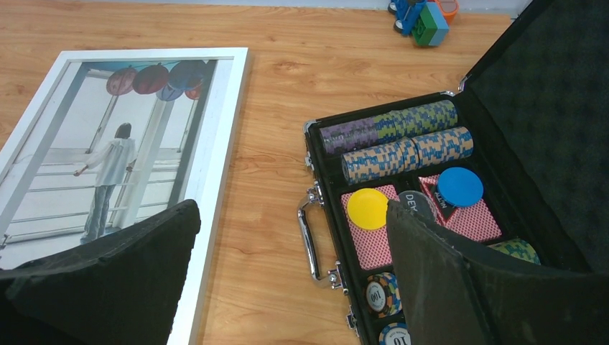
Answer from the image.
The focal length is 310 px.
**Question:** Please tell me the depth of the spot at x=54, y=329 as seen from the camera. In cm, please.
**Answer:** 6.4 centimeters

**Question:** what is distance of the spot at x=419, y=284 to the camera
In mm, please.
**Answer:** 105 millimeters

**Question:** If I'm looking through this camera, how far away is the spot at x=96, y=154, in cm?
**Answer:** 43.9 centimeters

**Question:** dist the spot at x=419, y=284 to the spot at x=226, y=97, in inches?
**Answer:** 16.3 inches

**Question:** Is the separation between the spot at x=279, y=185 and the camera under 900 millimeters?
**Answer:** yes

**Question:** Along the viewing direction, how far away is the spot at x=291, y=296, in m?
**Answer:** 0.339 meters

